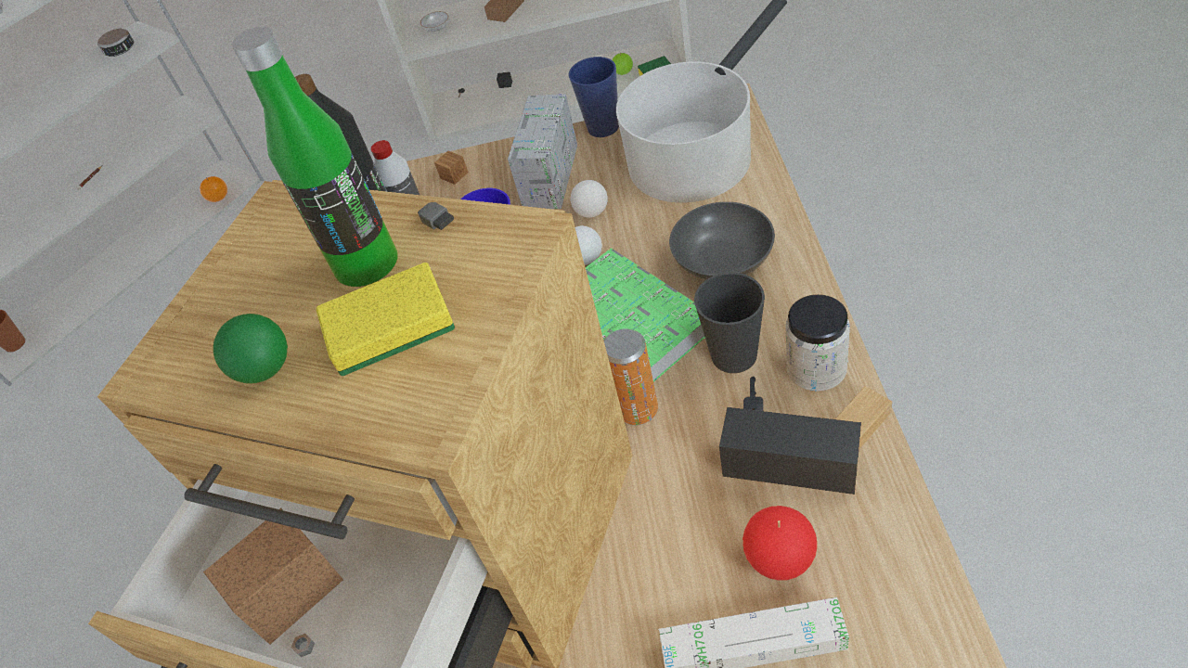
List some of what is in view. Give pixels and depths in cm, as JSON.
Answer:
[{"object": "cup", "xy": [730, 306], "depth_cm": 118.6}, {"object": "can", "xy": [632, 375], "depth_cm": 108.3}]

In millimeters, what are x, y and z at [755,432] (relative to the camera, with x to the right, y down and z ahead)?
(184, 112, 1051)

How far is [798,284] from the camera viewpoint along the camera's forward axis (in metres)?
1.269

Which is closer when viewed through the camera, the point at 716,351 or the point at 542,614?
the point at 542,614

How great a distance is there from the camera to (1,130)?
2.312 meters

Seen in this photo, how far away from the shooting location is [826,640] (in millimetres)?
921

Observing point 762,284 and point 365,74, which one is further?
point 365,74

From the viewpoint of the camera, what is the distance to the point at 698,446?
1.130 metres

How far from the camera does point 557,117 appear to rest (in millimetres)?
1430

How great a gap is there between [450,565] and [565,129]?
87.1cm

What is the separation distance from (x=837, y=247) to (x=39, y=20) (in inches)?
135.68

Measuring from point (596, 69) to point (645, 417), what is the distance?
653mm

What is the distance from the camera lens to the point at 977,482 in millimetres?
1811

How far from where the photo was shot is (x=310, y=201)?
0.743m

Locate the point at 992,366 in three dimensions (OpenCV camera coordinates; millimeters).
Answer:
(850, 68, 1976)

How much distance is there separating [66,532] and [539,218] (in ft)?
5.921

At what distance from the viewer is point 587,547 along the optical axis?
101.7cm

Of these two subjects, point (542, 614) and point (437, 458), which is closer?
point (437, 458)
